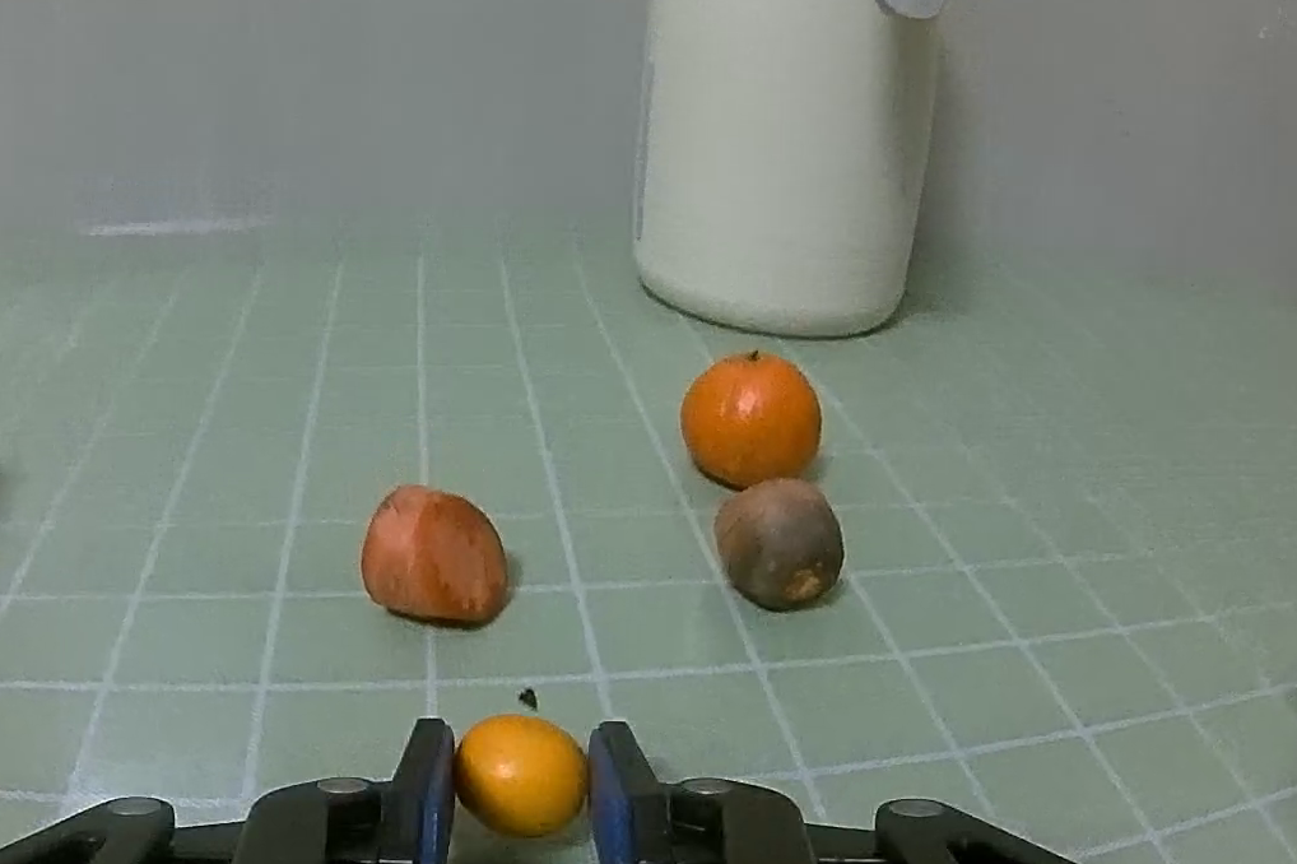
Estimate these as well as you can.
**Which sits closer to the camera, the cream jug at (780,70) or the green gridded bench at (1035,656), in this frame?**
The green gridded bench.

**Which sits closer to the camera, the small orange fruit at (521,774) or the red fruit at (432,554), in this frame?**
The small orange fruit.

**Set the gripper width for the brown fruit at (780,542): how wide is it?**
Roughly 31 mm.

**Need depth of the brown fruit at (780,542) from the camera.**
Roughly 217 mm.

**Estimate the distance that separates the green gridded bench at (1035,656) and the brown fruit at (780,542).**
Roughly 75 mm.

